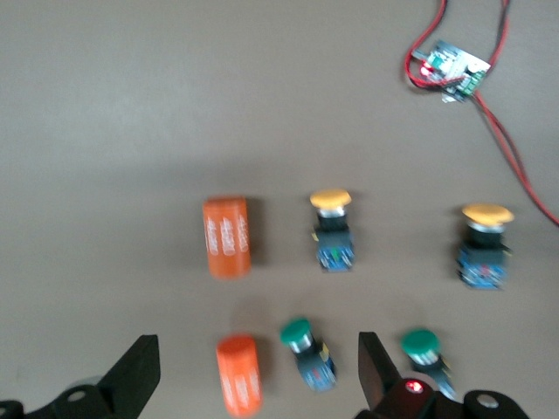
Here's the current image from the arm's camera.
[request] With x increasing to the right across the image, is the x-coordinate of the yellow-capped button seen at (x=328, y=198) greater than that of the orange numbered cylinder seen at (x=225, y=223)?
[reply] Yes
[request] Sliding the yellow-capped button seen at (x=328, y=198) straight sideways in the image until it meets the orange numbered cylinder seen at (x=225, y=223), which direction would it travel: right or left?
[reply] Left
